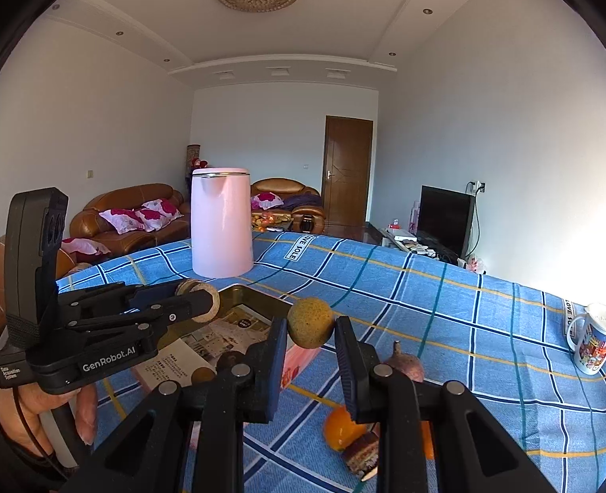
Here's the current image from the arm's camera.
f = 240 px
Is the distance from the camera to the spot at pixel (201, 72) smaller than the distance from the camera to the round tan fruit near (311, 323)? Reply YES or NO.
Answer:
NO
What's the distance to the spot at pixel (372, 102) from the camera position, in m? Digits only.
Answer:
3.894
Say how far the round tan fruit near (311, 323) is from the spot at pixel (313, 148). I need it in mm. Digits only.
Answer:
4441
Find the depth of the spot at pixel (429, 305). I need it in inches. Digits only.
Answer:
14.3
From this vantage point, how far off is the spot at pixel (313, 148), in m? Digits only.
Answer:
4.167
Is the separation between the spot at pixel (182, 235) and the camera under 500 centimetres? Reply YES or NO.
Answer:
YES
